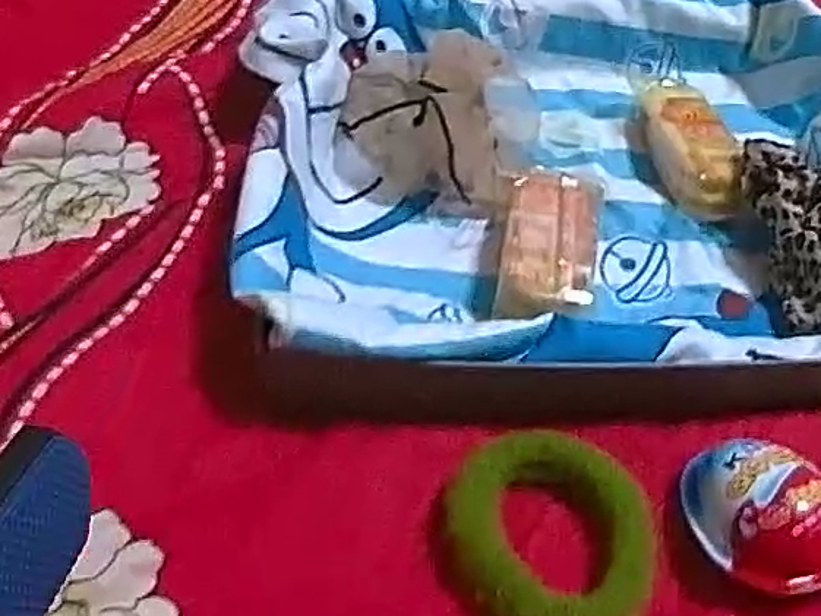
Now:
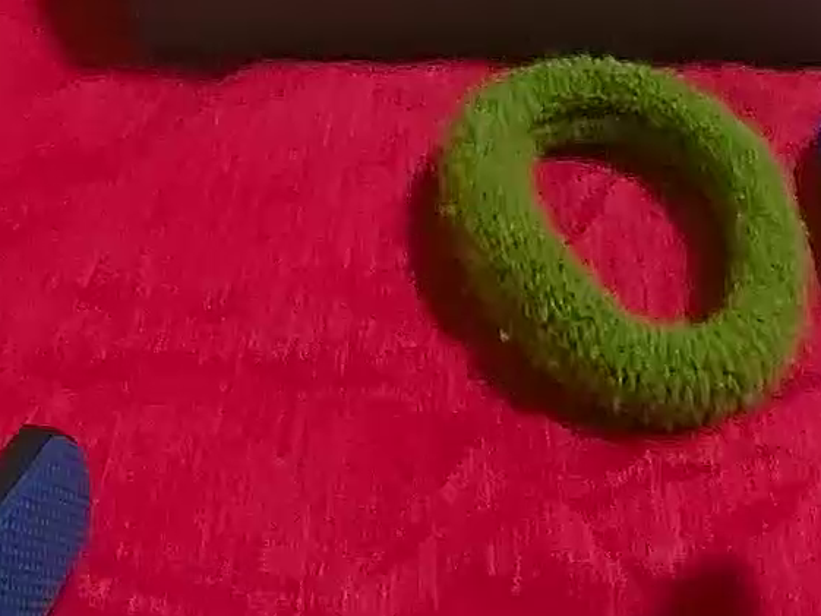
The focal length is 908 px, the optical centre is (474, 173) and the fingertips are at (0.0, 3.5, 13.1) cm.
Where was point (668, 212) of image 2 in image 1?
[580, 526]
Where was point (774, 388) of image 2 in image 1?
out of view
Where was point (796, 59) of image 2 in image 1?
[682, 414]
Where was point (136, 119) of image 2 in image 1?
[270, 463]
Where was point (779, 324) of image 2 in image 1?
[632, 597]
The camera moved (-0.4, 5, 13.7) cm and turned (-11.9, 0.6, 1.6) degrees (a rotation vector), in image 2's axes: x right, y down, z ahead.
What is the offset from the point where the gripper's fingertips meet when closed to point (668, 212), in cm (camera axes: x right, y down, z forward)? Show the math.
Match in image 1: (580, 526)
Lens distortion: too large to triangulate
Depth: about 18.2 cm
Right of the camera = (x - centre x) * depth / focal length = (668 - 474) * 18.2 / 908 = 3.9 cm
Down from the camera = (y - centre y) * depth / focal length = (212 - 173) * 18.2 / 908 = 0.8 cm
From the fingertips = (right, down, depth) - fingertips = (3.9, 0.8, 18.2) - (0.0, 3.5, 13.1) = (3.9, -2.7, 5.1) cm
If I closed now, would that point be between the fingertips? no
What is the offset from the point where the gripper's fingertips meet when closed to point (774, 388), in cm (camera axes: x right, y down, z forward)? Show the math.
Match in image 1: out of view, so can't triangulate
Depth: about 15.4 cm
Right of the camera: about 5.4 cm
Down from the camera: about 3.9 cm
From the fingertips = (right, down, depth) - fingertips = (5.4, 3.9, 15.4) - (0.0, 3.5, 13.1) = (5.4, 0.4, 2.3) cm
If I closed now, would that point be between the fingertips? no
